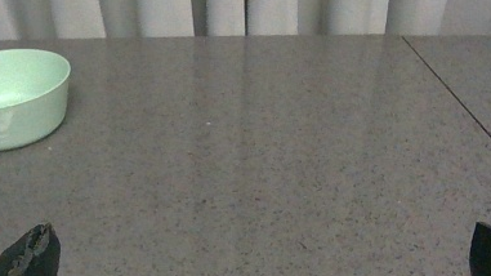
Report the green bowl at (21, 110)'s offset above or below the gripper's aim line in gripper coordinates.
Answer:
down 116 mm
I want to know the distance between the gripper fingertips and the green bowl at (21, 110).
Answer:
320 mm
